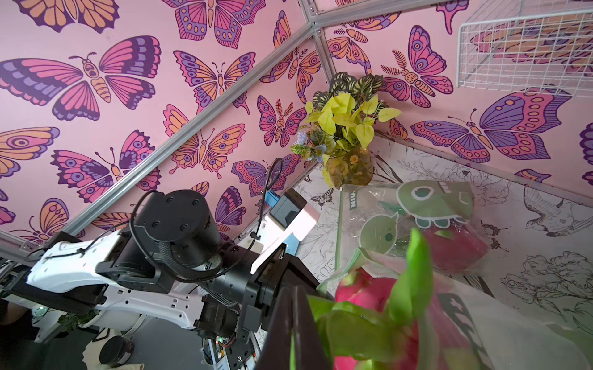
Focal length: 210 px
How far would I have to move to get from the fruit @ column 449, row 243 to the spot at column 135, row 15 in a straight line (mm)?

That's roughly 831 millimeters.

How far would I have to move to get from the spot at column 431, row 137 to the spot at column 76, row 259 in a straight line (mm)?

That's roughly 838 millimeters.

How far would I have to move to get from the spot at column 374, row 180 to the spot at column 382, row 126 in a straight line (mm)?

That's roughly 236 millimeters.

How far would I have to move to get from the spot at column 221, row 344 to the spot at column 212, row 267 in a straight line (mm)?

That's roughly 459 millimeters.

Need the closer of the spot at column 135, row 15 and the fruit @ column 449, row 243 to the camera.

The fruit @ column 449, row 243, by the look of it.

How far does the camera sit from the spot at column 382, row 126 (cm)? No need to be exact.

I'd estimate 79 centimeters.

